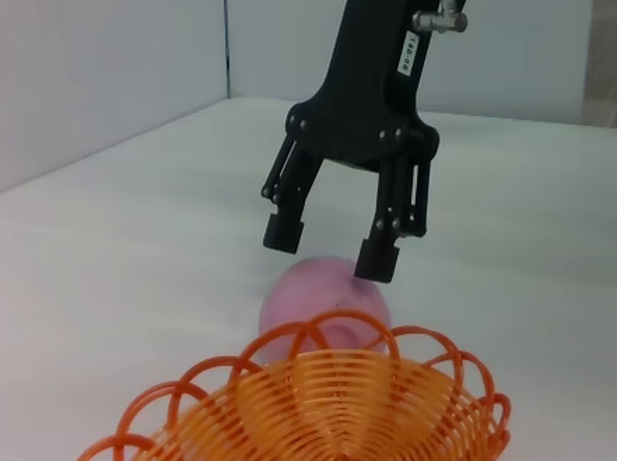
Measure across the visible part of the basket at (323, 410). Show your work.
Physical size: about 12.7 cm
Opposite edges: (146, 391), (494, 391)
Apparent size = 494 - 146 = 348 px
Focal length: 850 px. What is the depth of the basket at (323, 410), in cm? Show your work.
Distance = focal length * physical size / apparent size = 850 * 12.7 / 348 = 31.0 cm
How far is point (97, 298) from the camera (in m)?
0.47
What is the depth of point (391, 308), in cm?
45.7
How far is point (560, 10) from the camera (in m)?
0.81
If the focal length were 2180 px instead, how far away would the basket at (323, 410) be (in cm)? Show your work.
Distance = focal length * physical size / apparent size = 2180 * 12.7 / 348 = 79.6 cm
